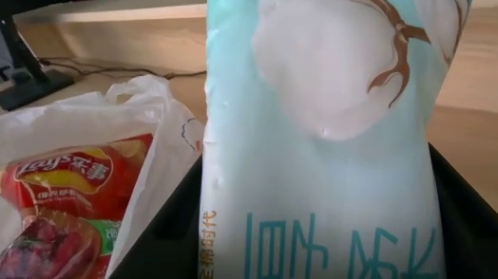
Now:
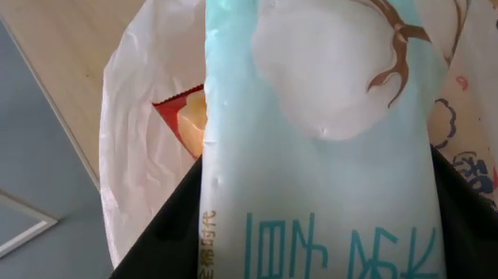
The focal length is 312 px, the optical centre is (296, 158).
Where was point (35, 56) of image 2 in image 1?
out of view
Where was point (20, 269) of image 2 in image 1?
out of view
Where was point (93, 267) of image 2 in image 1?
out of view
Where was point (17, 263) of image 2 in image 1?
out of view
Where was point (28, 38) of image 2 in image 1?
out of view
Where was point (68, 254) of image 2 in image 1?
out of view
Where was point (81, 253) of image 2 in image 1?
out of view
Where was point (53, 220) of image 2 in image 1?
out of view
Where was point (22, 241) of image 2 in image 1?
out of view
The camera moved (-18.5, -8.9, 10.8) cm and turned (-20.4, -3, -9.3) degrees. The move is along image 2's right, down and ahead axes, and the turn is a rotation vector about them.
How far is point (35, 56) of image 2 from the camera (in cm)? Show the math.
Same point in image 1: out of view, so can't triangulate
Estimated depth ≈ 45.9 cm
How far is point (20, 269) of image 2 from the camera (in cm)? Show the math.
Same point in image 1: out of view, so can't triangulate
Estimated depth ≈ 122.7 cm
